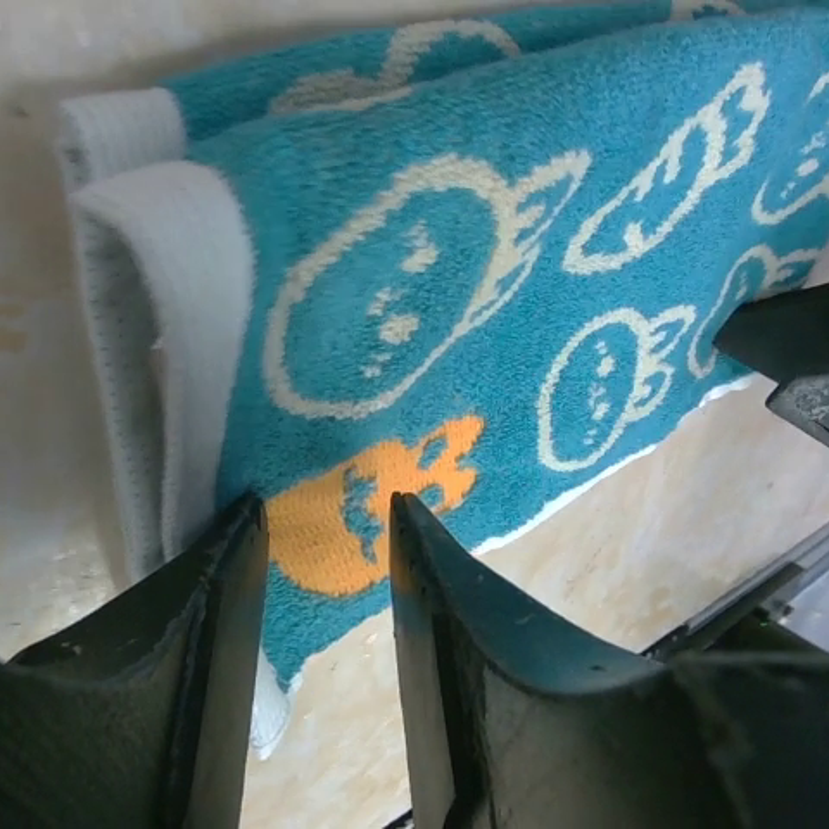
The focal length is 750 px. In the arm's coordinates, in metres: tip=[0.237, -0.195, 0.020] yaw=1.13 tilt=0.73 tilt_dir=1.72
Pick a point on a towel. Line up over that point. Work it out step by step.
Towel: pixel (436, 225)
Where the gripper would land: (315, 505)
Gap right in the image ≈ 0.017 m
Gap up in the image ≈ 0.056 m
Image right, in the arm's axes = (cos(yaw), sin(yaw)) = (cos(1.13), sin(1.13)) = (0.427, 0.904)
Image up, in the arm's axes = (-sin(yaw), cos(yaw)) = (-0.904, 0.427)
Move = gap right × image right + gap up × image up = 0.017 × (0.427, 0.904) + 0.056 × (-0.904, 0.427) = (-0.043, 0.039) m
New position = tip + move = (0.237, -0.195) + (-0.043, 0.039) = (0.194, -0.156) m
Distance to move = √((-0.043)² + 0.039²) = 0.058 m
Lined up before moving (within 0.02 m)? 0.058 ≥ 0.02, so no
